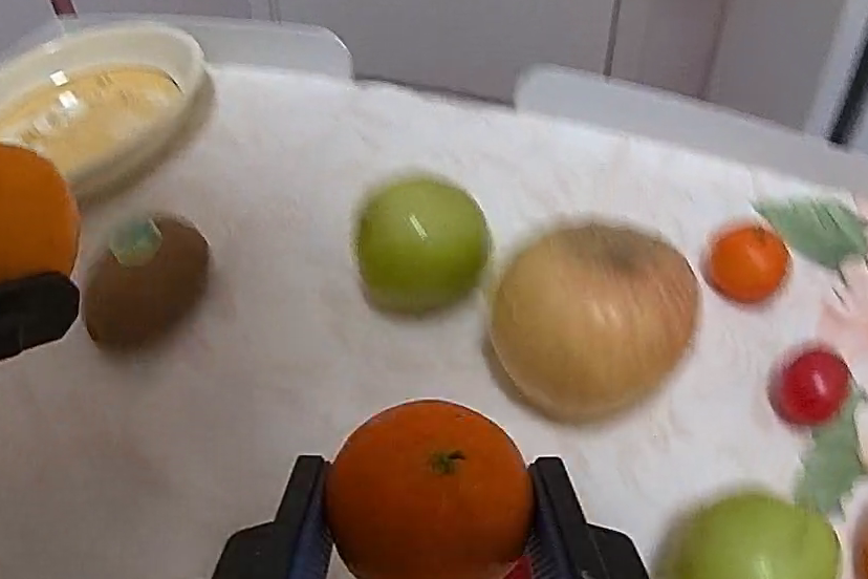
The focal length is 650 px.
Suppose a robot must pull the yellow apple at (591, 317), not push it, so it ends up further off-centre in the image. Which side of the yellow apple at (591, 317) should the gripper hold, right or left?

right

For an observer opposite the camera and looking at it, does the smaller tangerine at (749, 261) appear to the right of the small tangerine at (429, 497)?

no

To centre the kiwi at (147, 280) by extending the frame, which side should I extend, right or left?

left

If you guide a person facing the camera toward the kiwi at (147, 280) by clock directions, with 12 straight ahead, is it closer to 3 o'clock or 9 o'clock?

3 o'clock

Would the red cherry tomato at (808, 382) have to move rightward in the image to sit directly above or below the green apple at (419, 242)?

no

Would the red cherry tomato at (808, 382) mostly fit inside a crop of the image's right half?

yes

